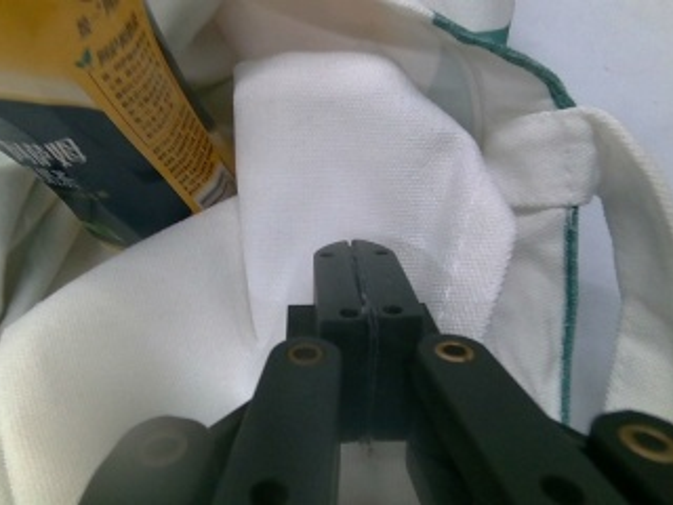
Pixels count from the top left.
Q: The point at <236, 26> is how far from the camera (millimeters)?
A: 137 mm
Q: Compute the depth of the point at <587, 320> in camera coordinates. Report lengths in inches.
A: 6.3 in
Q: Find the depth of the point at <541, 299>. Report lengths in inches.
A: 4.6 in
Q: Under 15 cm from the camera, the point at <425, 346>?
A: Yes
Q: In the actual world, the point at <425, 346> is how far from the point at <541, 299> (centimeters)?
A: 5.7 cm
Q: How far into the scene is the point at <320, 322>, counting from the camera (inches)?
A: 3.1 in
